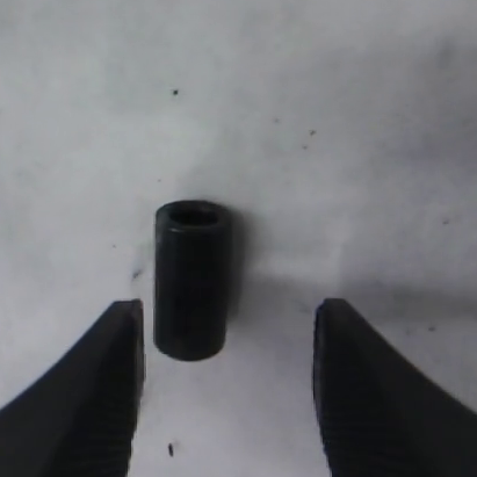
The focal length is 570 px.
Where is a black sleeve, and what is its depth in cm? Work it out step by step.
Pixel: (192, 275)
Endpoints: (192, 360), (195, 201)
Apparent size = √((195 − 192)² + (360 − 201)²) = 159 px
Real size ≈ 3.7 cm
Depth = focal length × real size / apparent size = 570 × 3.7 / 159 = 13.3 cm
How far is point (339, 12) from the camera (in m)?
0.117
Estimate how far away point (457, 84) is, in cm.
11.4
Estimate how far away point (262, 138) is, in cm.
13.0
